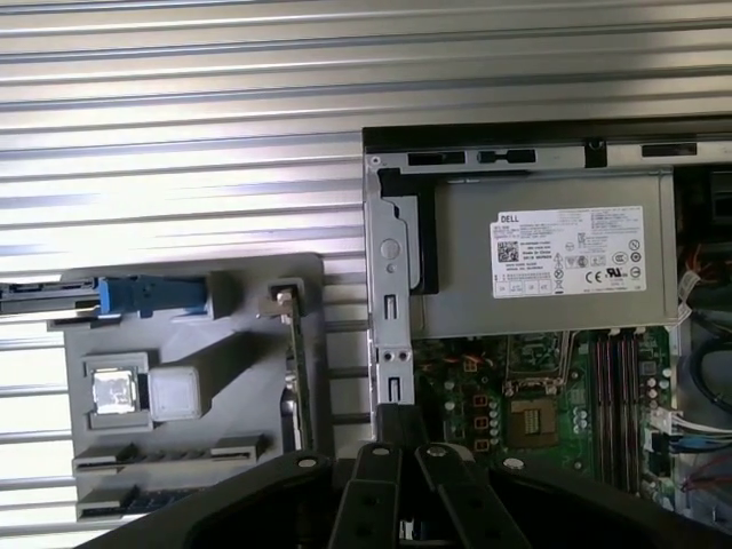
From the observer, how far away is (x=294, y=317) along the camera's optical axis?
0.30 m

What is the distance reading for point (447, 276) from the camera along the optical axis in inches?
8.77

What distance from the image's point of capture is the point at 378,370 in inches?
8.22

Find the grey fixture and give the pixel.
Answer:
[241, 379]

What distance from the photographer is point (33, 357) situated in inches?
14.91

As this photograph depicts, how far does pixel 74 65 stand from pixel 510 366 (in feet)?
1.44

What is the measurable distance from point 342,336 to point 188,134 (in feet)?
0.70

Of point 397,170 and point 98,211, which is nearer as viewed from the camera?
point 397,170

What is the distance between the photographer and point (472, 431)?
1.201ft

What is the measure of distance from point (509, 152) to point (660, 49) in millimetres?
269

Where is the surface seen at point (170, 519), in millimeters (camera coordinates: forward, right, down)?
(83, -36, 45)

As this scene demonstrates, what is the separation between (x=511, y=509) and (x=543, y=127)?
17.3 centimetres

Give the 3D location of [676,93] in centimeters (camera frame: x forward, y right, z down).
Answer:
(37.0, 25.7, -15.4)

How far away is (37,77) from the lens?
0.37 metres

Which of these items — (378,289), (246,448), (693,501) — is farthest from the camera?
(693,501)

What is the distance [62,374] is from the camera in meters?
0.38

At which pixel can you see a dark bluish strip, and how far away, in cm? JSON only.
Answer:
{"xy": [146, 499], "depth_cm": 36.7}

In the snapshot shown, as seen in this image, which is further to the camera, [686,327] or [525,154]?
[686,327]

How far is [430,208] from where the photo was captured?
0.689ft
